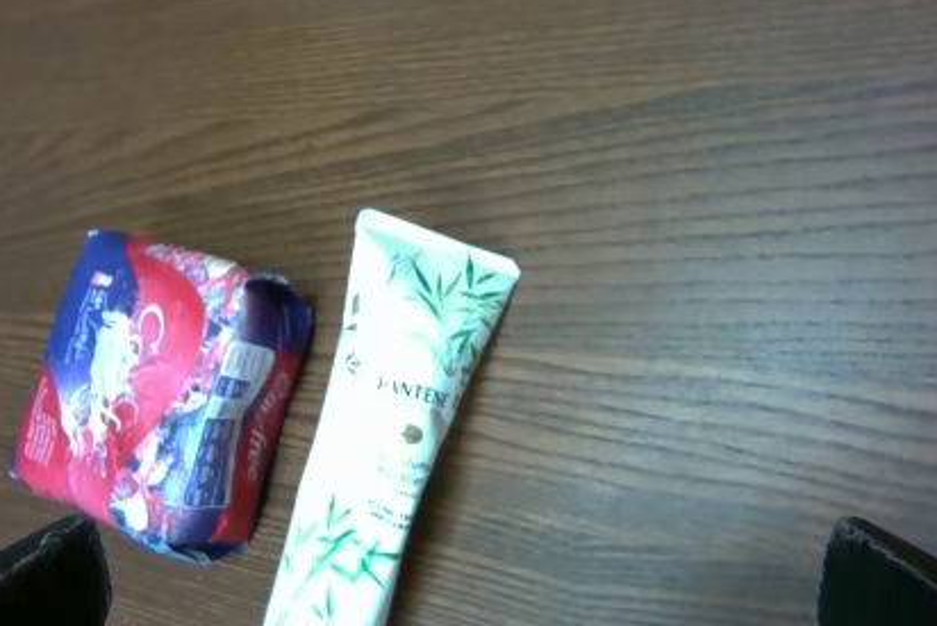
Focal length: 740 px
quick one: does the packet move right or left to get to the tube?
Right

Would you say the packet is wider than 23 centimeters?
No

